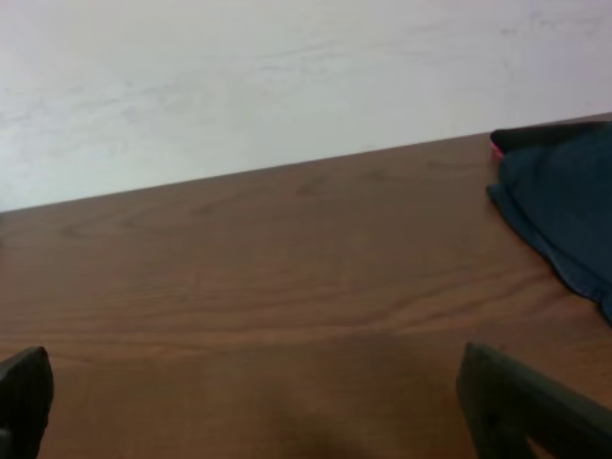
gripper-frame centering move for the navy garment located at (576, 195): Right by 28.5cm, down by 5.3cm.
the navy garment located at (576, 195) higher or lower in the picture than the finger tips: Higher.
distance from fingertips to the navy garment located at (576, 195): 39.7cm.
